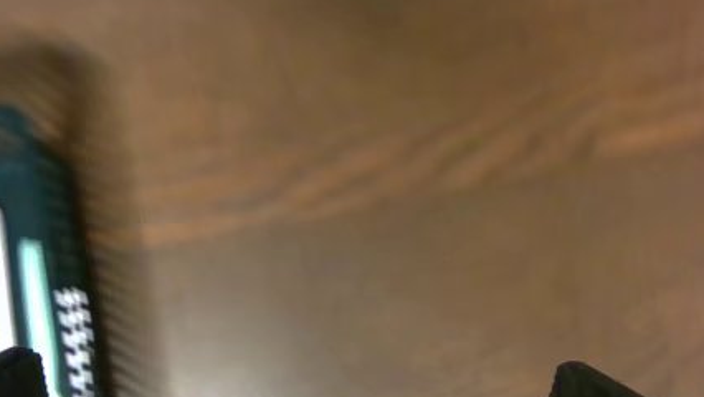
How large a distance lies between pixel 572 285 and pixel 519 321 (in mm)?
45

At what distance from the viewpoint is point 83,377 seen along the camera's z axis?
0.330 m

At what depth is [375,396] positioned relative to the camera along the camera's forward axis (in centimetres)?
36.9

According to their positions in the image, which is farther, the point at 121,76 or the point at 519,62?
the point at 519,62

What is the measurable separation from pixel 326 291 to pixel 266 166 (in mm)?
97

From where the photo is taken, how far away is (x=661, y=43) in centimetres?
41.1

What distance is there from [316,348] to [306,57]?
0.205 metres

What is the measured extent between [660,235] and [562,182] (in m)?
0.077

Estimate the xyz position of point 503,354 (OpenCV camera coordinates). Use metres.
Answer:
(0.102, 0.107, 0.380)

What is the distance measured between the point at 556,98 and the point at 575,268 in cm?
12.1

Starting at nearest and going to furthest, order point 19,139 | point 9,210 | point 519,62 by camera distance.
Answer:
point 19,139
point 9,210
point 519,62

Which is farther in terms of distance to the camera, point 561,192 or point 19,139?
point 561,192

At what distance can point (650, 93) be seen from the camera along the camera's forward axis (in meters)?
0.407

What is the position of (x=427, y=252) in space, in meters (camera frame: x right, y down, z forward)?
(0.051, 0.037, 0.381)

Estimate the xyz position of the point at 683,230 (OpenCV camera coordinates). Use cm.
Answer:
(23.0, 2.3, 40.1)

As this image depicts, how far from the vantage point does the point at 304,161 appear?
378mm

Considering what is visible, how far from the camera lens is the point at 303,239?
373 mm

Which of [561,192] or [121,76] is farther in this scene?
[561,192]

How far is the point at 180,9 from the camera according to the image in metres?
0.378

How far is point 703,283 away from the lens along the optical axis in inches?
15.70

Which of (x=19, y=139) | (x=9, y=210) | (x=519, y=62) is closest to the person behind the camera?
(x=19, y=139)

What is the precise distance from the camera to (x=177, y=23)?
0.376m

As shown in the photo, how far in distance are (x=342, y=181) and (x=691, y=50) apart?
269mm
